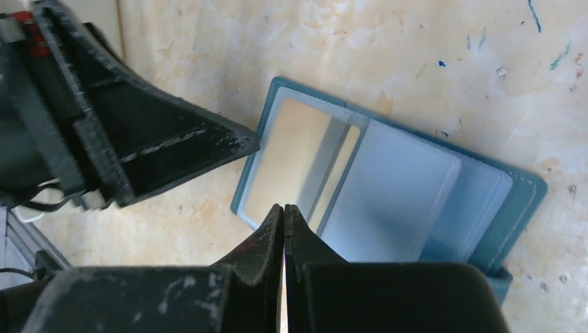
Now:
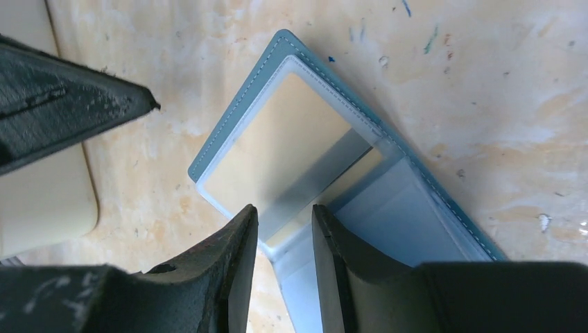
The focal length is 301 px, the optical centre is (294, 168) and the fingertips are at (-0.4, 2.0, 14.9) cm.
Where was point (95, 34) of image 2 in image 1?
[166, 7]
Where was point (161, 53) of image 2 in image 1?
[242, 35]
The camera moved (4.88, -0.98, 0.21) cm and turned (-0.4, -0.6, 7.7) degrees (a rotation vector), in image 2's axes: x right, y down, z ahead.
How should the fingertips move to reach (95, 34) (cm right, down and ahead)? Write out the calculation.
In image 1: (166, 7)
Lens distortion: small
With the camera's turn undone = (166, 7) rotated by (0.4, 0.6, -7.7) degrees = (149, 23)
Disparity in x = 149 - 95 = 54 px
Pixels from centre = 149 - 294 = -145 px
Depth = (focal length * move right - pixels from centre * move ahead) / disparity = (301 * 4.88 - (-145) * 0.21) / 54 = (1468.88 - (-30.45)) / 54 = 1499.33 / 54 = 27.8 cm
Right of the camera ≈ -18.7 cm
Down from the camera ≈ -12.6 cm
Offset = (right, down, depth) - fingertips = (-18.7, -12.6, 27.8) - (-0.4, 2.0, 14.9) = (-18.3, -14.6, 12.9) cm
Between the fingers? no
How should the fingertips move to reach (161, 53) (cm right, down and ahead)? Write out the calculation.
In image 1: (242, 35)
Lens distortion: small
With the camera's turn undone = (242, 35) rotated by (0.4, 0.6, -7.7) degrees = (228, 41)
Disparity in x = 228 - 161 = 67 px
Pixels from centre = 228 - 294 = -66 px
Depth = (focal length * move right - pixels from centre * move ahead) / disparity = (301 * 4.88 - (-66) * 0.21) / 67 = (1468.88 - (-13.86)) / 67 = 1482.74 / 67 = 22.1 cm
Right of the camera ≈ -9.9 cm
Down from the camera ≈ -8.6 cm
Offset = (right, down, depth) - fingertips = (-9.9, -8.6, 22.1) - (-0.4, 2.0, 14.9) = (-9.5, -10.6, 7.2) cm
Between the fingers? no
